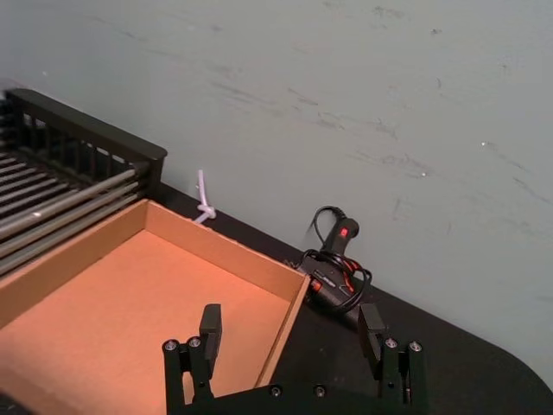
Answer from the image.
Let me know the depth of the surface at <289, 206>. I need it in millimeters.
Approx. 444mm
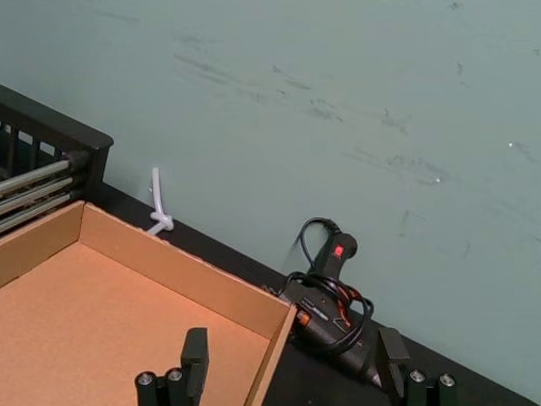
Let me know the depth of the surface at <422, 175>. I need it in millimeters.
Approx. 374mm
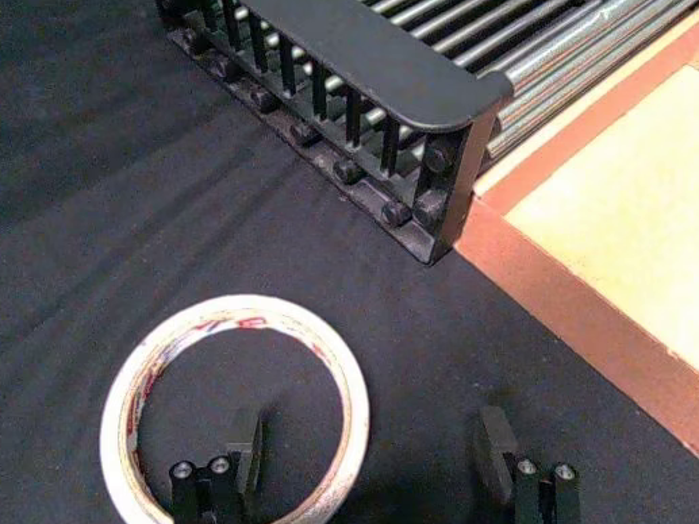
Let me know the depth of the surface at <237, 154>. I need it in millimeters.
Approx. 260mm
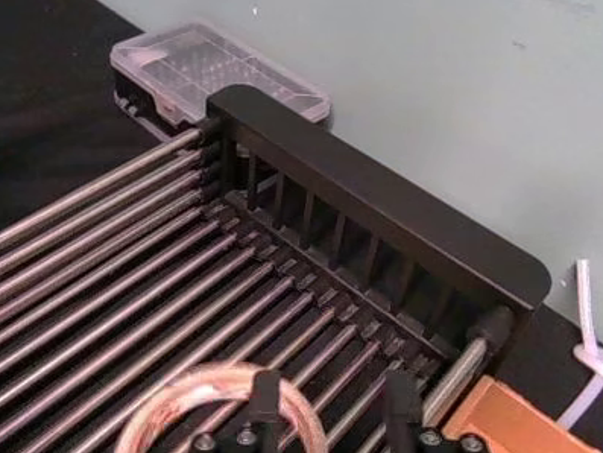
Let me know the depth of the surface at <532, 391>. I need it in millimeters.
Approx. 331mm
